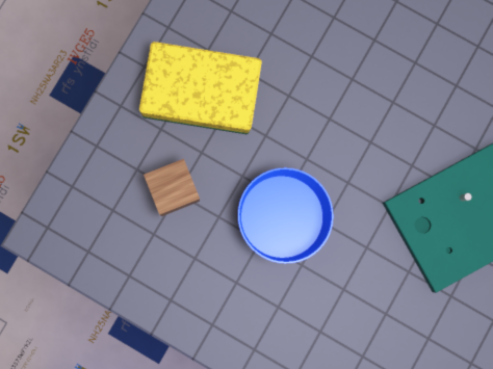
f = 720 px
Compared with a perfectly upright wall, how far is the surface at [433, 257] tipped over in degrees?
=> about 90°
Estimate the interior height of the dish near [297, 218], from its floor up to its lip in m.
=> about 0.024 meters
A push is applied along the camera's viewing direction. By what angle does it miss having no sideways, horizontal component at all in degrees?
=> about 6°
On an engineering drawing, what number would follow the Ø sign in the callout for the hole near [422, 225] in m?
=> about 0.013 meters
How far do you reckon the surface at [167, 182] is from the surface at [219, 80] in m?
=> about 0.088 meters
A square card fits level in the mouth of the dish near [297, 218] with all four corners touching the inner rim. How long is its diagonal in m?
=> about 0.069 meters
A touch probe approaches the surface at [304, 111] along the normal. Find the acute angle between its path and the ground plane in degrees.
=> about 90°
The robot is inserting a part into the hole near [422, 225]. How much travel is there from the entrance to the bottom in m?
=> about 0.004 meters
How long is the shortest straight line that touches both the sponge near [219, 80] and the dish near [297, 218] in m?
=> about 0.035 meters
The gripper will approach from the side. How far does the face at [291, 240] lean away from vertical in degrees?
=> about 90°
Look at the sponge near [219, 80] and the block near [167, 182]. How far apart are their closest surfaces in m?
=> about 0.031 meters
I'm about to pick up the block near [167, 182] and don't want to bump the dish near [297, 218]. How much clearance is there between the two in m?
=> about 0.030 meters
